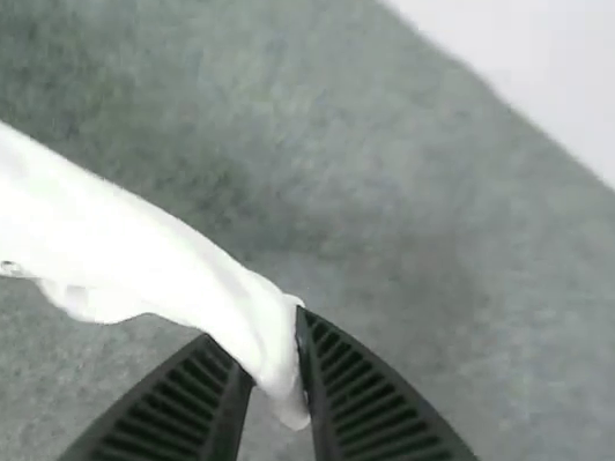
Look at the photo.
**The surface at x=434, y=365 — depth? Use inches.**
About 14.1 in

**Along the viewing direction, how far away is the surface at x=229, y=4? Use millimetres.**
About 348 mm

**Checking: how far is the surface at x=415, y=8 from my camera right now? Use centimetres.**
About 38.7 cm

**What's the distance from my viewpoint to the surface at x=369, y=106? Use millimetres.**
About 371 mm

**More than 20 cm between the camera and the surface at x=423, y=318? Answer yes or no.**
Yes

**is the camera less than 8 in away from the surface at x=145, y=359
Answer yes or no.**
No

